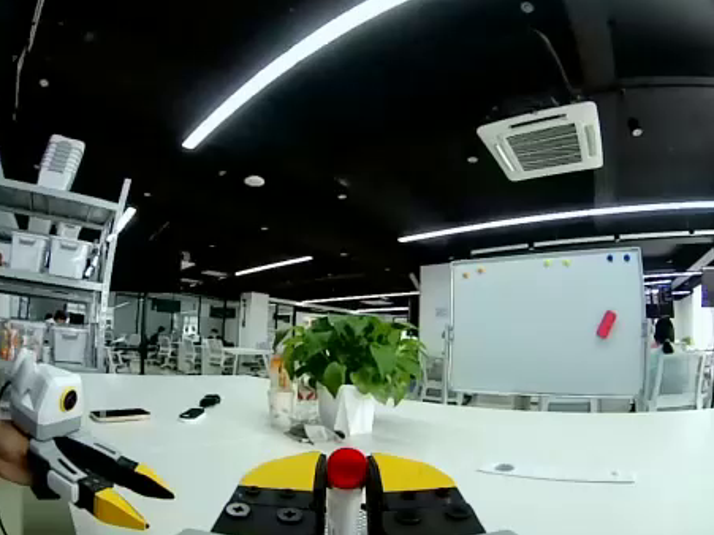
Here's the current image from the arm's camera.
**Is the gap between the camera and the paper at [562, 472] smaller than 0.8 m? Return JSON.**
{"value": true}

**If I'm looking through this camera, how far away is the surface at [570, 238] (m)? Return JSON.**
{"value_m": 4.22}

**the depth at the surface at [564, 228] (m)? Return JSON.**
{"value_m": 4.01}

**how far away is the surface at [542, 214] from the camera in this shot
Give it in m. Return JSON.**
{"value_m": 3.63}

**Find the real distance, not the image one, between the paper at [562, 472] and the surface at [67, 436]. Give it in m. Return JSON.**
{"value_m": 0.71}

